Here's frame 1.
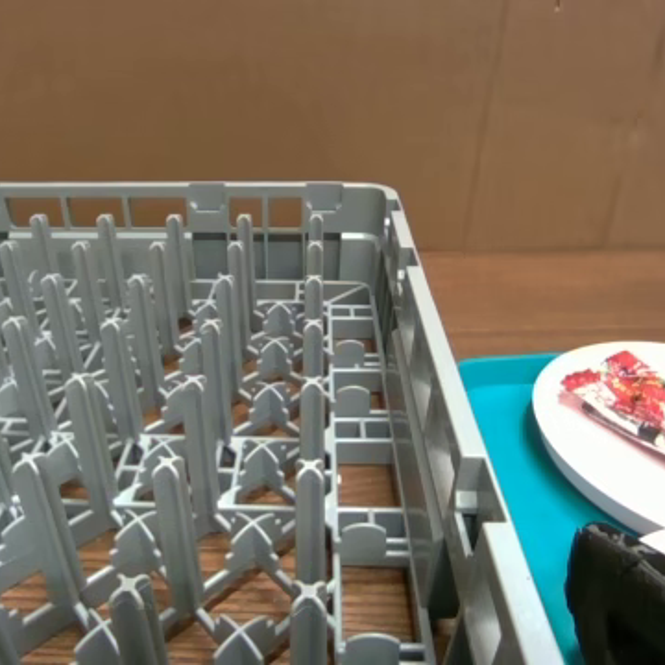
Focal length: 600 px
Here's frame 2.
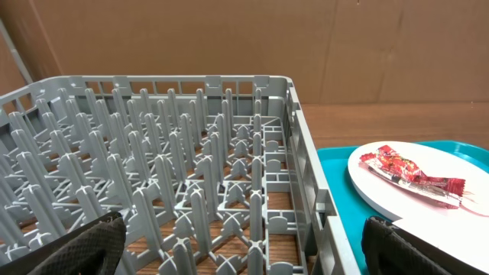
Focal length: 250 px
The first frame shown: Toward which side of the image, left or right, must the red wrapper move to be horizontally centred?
left
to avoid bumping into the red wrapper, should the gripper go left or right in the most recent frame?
left
